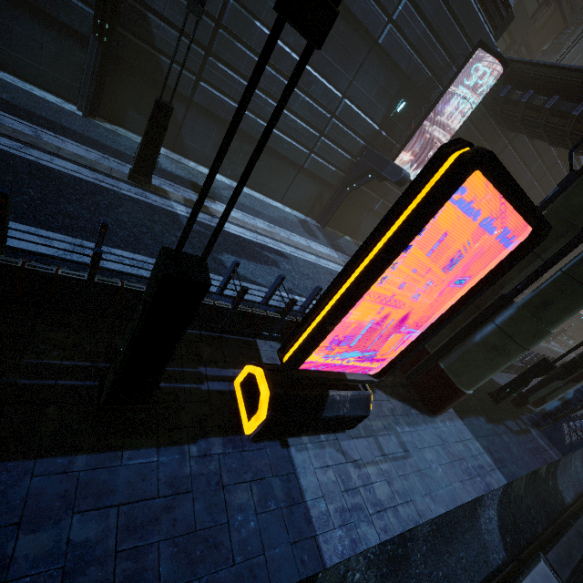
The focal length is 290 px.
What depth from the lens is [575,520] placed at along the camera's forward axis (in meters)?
8.98

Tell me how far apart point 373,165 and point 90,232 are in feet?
43.9

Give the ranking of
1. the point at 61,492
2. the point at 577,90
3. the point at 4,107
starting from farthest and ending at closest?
the point at 577,90, the point at 4,107, the point at 61,492

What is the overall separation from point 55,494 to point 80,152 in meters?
9.21

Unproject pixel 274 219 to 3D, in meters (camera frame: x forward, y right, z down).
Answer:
(13.91, -0.80, -3.46)

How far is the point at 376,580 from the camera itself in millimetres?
4727

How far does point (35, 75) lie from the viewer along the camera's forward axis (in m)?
10.2

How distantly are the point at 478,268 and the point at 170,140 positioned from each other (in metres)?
13.3

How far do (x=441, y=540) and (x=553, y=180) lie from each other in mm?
28463

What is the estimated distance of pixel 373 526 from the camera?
4742mm

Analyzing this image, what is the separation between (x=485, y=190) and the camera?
21.5 metres

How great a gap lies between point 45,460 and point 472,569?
27.7 feet

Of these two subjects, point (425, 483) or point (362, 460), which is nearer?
point (362, 460)

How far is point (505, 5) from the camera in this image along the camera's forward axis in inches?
547

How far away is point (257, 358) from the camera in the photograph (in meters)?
6.18

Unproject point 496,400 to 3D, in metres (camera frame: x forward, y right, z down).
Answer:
(11.48, 8.06, 4.29)

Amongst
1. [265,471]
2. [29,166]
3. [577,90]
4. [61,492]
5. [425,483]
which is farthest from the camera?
[577,90]

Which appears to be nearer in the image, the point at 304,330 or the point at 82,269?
the point at 304,330

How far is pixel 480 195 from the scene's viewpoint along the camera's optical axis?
21.6 metres

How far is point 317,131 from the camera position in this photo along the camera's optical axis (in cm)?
1469

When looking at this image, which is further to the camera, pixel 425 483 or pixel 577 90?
pixel 577 90

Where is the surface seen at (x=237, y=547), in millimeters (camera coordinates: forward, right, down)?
(3547, -659, 3109)

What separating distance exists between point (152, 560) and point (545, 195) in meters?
32.6
